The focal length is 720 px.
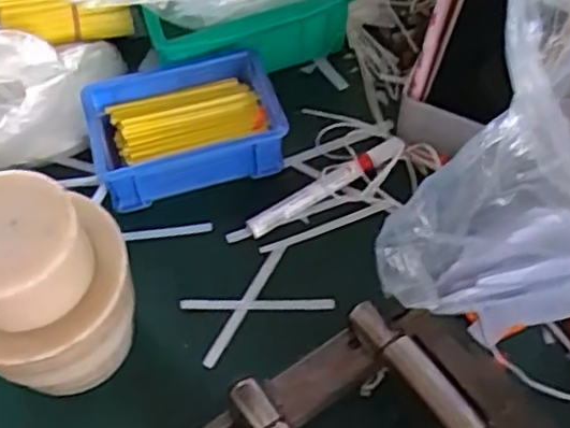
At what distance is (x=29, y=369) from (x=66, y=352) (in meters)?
0.026

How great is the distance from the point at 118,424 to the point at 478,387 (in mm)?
241

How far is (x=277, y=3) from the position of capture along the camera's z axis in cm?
58.9

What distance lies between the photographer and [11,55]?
577 mm

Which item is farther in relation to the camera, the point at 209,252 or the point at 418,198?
the point at 209,252

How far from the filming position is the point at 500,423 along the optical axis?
1.461 feet

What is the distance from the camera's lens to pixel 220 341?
1.667ft

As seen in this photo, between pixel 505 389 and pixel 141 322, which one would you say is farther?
pixel 141 322

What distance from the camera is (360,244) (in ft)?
1.799

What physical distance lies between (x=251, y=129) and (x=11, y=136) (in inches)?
7.22

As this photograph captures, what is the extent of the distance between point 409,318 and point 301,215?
122mm

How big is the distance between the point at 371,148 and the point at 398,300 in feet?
0.471

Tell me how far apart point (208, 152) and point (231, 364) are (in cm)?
15.7

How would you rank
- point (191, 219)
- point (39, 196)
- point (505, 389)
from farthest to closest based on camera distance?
1. point (191, 219)
2. point (505, 389)
3. point (39, 196)

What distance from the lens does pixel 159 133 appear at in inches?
22.20

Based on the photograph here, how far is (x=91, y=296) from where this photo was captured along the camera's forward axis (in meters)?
0.414

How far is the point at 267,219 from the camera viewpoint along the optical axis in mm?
552

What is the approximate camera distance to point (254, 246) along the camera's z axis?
0.550 m

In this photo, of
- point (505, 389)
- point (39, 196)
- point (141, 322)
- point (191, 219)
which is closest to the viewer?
point (39, 196)

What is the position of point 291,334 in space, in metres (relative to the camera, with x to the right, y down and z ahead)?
(0.005, 0.086, 0.514)

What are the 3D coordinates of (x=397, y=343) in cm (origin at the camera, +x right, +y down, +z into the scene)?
(7.1, 8.1, 45.6)

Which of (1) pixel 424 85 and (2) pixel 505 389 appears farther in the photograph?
(1) pixel 424 85

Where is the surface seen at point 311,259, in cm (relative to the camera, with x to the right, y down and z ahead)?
(2.0, 3.5, 54.7)
